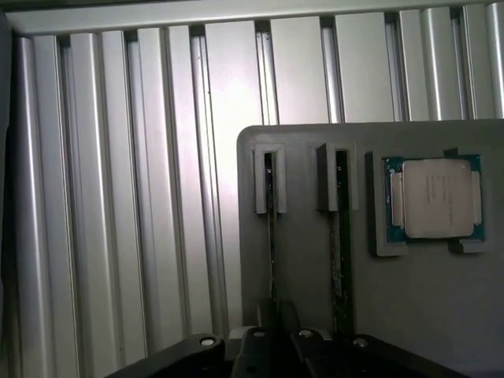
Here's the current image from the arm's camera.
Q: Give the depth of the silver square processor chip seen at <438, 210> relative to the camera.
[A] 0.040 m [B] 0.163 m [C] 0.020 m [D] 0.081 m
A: B
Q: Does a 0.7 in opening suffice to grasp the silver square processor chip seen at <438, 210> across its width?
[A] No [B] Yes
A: A
